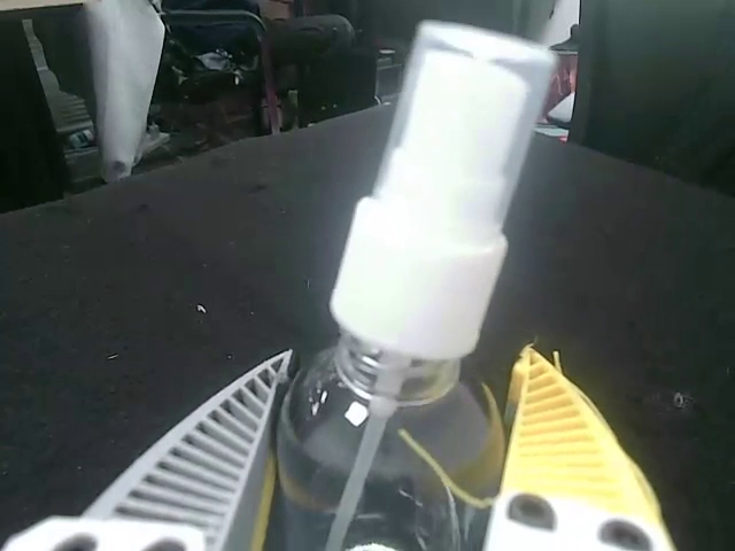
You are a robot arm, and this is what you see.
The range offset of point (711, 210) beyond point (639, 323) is 9.1 centimetres.
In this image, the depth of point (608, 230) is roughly 32.5 centimetres.
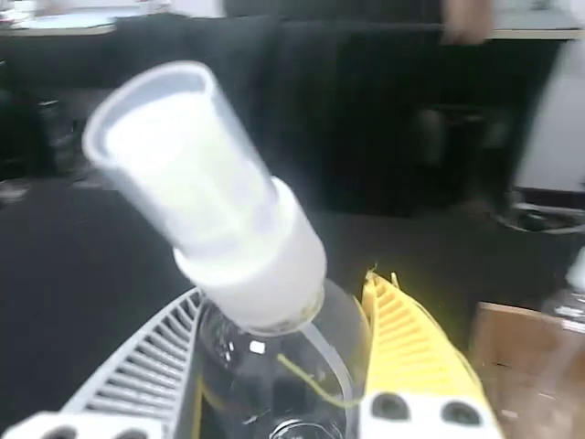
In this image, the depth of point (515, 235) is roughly 41.3 centimetres.
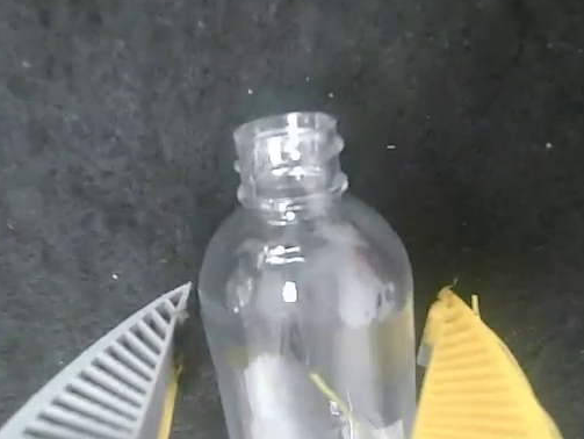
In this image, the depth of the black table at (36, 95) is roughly 11.2 centimetres.
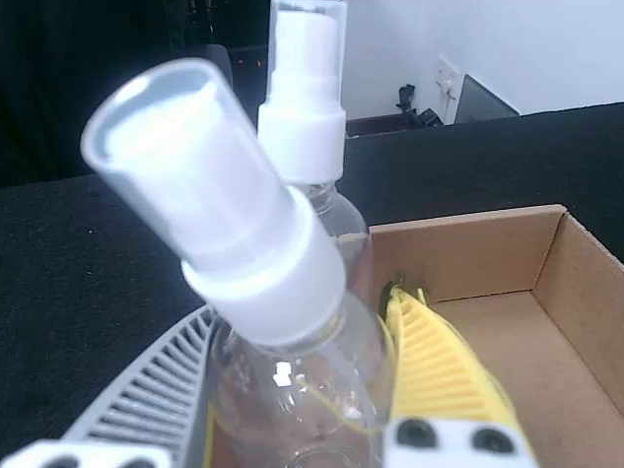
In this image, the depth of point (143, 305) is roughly 24.3 centimetres.
